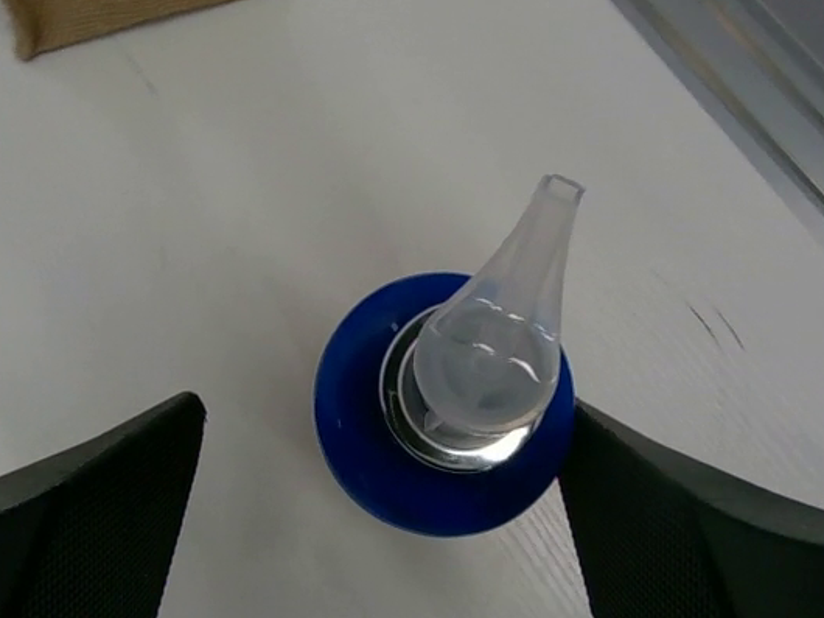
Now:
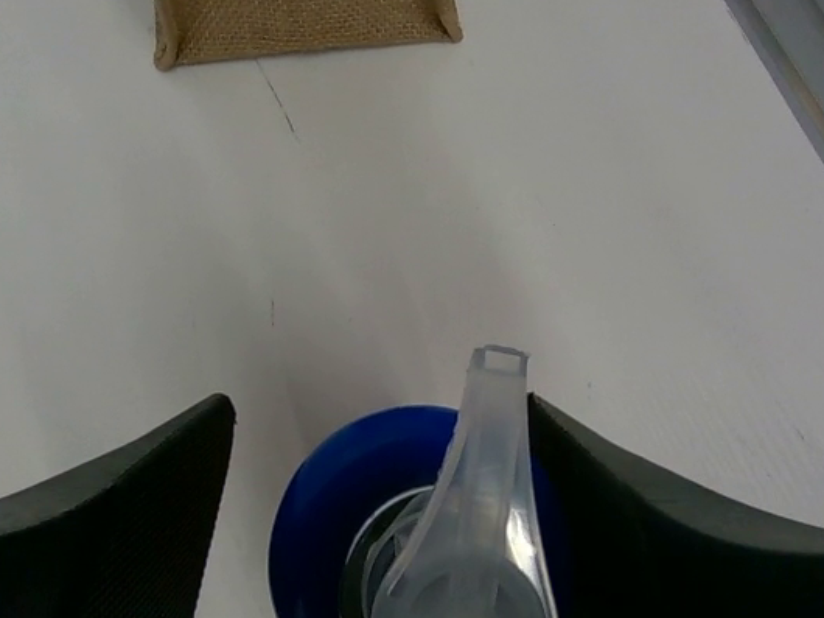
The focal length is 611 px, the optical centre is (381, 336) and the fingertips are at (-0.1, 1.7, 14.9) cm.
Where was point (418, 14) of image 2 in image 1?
out of view
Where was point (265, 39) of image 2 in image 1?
[112, 14]
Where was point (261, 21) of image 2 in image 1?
out of view
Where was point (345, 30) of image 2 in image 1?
out of view
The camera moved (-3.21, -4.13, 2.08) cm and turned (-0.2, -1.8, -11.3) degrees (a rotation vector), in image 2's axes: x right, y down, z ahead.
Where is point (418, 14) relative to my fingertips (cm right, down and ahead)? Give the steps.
In image 1: out of view, so can't triangulate
Depth by eye ≈ 25.0 cm
Right of the camera = (x - centre x) · depth / focal length = (418 - 381) · 25.0 / 611 = 1.5 cm
Down from the camera = (y - centre y) · depth / focal length = (14 - 336) · 25.0 / 611 = -13.2 cm
Offset = (right, down, depth) - fingertips = (1.5, -13.2, 25.0) - (-0.1, 1.7, 14.9) = (1.6, -14.9, 10.1) cm
Between the fingers? no
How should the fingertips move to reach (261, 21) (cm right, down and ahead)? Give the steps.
In image 1: out of view, so can't triangulate
Depth by eye ≈ 24.3 cm
Right of the camera ≈ -4.8 cm
Down from the camera ≈ -12.7 cm
Offset = (right, down, depth) - fingertips = (-4.8, -12.7, 24.3) - (-0.1, 1.7, 14.9) = (-4.7, -14.4, 9.4) cm
Between the fingers? no
